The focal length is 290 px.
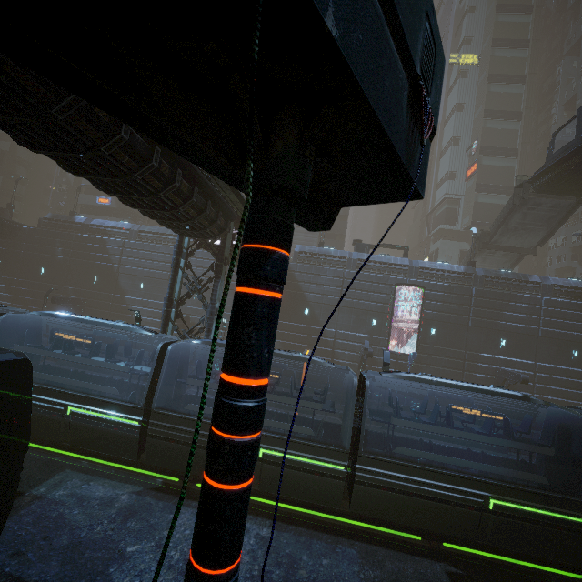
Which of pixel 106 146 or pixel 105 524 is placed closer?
pixel 106 146

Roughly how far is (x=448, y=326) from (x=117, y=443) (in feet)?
88.9

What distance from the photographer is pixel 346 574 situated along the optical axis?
9391 mm

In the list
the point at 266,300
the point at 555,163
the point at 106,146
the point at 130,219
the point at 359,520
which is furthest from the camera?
the point at 130,219

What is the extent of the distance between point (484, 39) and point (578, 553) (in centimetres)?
6788

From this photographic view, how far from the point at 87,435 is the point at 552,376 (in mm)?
34775

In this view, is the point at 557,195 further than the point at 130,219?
No

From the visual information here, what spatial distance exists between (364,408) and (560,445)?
7.93 m

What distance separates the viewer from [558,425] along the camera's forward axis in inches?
457

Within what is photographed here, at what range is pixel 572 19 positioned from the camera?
53125 mm

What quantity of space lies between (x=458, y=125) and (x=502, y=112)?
588cm

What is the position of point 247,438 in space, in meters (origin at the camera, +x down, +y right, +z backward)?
(0.74, -0.22, -1.46)

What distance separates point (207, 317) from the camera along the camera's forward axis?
16.0m

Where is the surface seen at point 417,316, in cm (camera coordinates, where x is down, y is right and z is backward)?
(238, 1207, -2769)

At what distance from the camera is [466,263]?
35562mm

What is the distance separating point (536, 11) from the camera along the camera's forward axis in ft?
161

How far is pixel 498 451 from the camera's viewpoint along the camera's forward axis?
492 inches

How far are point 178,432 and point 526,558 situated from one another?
550 inches

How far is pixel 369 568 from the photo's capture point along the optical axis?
384 inches

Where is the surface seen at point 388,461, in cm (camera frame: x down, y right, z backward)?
(622, 357, -1062)

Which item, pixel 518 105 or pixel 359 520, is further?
pixel 518 105

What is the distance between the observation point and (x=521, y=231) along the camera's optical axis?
29.0 meters

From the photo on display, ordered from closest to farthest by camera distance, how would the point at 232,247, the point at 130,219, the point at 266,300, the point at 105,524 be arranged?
the point at 266,300
the point at 105,524
the point at 232,247
the point at 130,219
